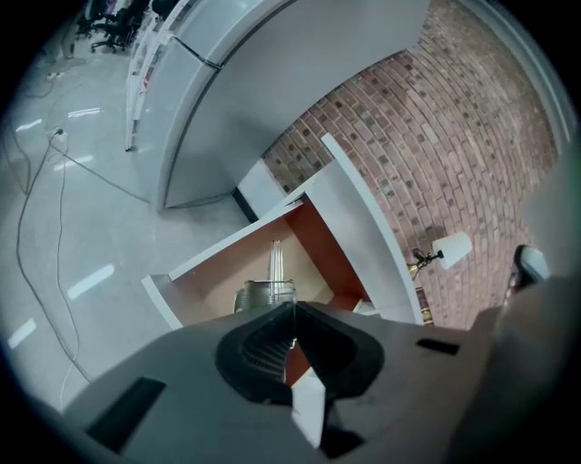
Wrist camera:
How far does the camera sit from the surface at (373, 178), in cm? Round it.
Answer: I'd say 61 centimeters.
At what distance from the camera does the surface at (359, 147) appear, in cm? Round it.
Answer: 59 centimeters from the camera.
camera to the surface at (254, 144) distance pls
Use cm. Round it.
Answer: 61 centimeters.
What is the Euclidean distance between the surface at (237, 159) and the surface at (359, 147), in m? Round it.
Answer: 0.63 meters
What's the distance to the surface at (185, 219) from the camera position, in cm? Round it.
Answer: I'd estimate 63 centimeters.
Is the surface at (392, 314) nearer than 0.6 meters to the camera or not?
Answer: yes
